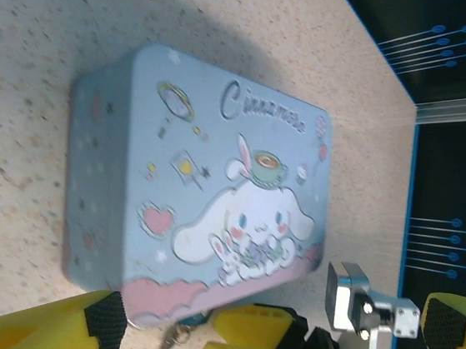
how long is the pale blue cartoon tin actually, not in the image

18.1 centimeters.

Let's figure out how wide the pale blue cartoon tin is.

12.7 centimeters.

